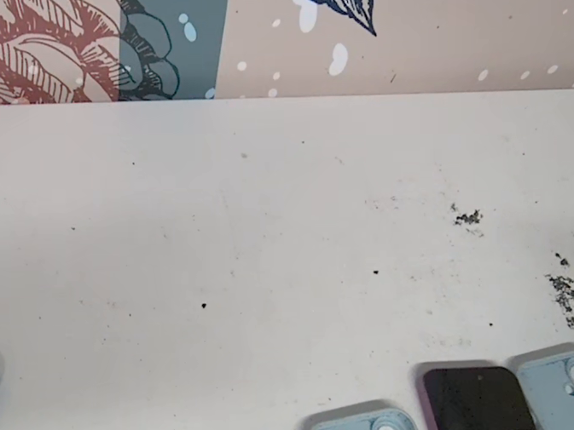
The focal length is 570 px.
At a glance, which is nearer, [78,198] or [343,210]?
[78,198]

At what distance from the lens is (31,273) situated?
14.51 inches

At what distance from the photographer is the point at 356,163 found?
1.719ft

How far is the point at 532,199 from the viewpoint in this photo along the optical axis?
55.7 cm

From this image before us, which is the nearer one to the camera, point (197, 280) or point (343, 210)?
point (197, 280)

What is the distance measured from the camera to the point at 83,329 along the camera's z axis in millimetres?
356

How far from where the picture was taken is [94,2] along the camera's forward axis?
1.461 feet

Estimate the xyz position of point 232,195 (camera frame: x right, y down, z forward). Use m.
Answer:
(-0.046, -0.013, 0.463)

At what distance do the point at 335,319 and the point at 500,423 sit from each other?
123mm

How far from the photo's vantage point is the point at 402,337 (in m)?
0.429

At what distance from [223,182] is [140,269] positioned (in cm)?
10.6

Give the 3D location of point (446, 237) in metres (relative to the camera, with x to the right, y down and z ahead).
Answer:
(0.122, 0.021, 0.500)

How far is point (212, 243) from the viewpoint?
42.9 centimetres

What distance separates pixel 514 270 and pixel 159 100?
0.323m

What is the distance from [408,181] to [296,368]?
0.206 metres

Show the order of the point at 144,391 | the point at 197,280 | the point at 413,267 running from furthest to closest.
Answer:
1. the point at 413,267
2. the point at 197,280
3. the point at 144,391

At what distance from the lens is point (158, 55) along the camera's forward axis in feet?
1.625

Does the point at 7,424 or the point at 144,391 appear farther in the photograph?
the point at 144,391

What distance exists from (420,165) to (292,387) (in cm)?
24.4

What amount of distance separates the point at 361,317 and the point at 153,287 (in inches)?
5.94

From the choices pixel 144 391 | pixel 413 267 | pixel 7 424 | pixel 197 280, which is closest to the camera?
pixel 7 424

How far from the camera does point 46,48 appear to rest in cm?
45.2

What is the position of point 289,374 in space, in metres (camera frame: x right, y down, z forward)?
(0.000, 0.100, 0.383)
